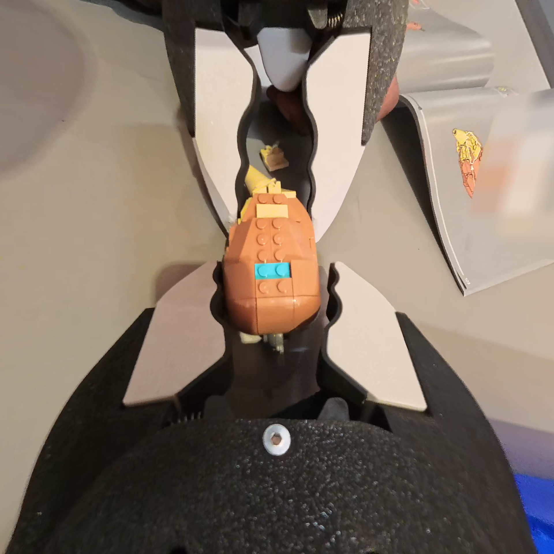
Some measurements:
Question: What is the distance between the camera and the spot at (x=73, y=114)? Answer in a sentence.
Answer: In this image, the depth of the spot at (x=73, y=114) is roughly 15 centimetres.

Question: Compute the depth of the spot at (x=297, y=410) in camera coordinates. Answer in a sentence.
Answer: Measured from the camera, the spot at (x=297, y=410) is 14 centimetres away.

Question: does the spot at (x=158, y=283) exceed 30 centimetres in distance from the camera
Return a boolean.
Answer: false

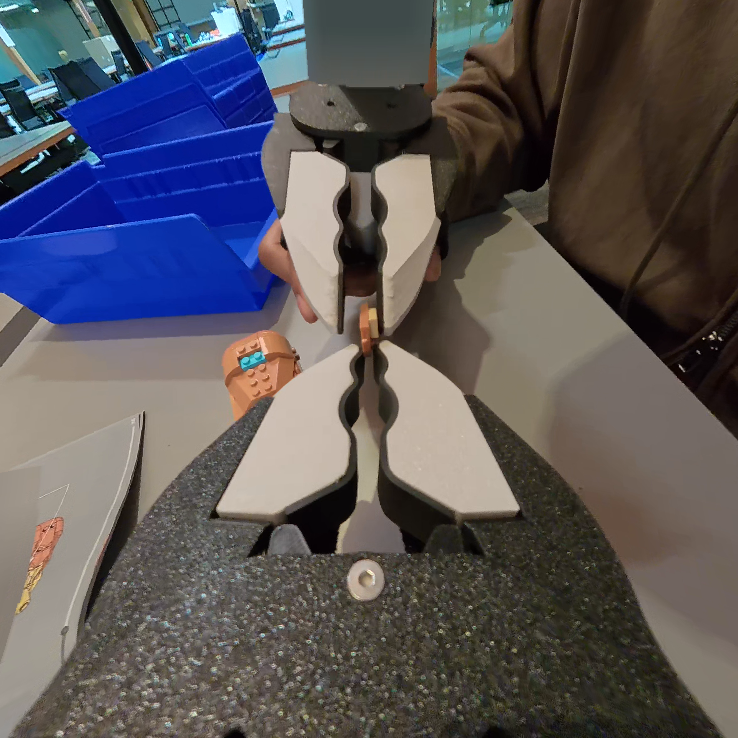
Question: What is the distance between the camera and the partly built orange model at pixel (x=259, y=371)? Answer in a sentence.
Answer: In this image, the depth of the partly built orange model at pixel (x=259, y=371) is roughly 20 centimetres.

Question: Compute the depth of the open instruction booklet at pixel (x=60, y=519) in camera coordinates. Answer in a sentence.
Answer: Measured from the camera, the open instruction booklet at pixel (x=60, y=519) is 19 centimetres away.

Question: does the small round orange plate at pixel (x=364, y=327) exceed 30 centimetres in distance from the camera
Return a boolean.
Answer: false

